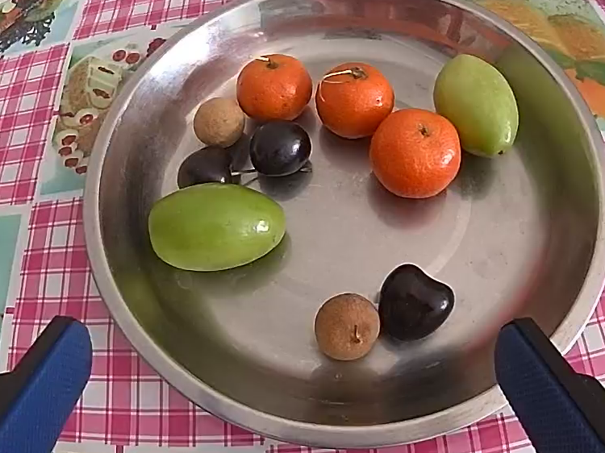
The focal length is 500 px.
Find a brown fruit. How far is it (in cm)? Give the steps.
Location: (348, 325)
Endpoints: (315, 327), (379, 327)
Span in pixels = 379 - 315 = 64 px
Physical span ≈ 2.4 cm
Depth = focal length * physical span / span in pixels = 500 * 2.4 / 64 = 18.8 cm
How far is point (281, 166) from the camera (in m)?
0.224
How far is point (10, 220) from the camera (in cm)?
23.9
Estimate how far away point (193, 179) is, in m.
0.222
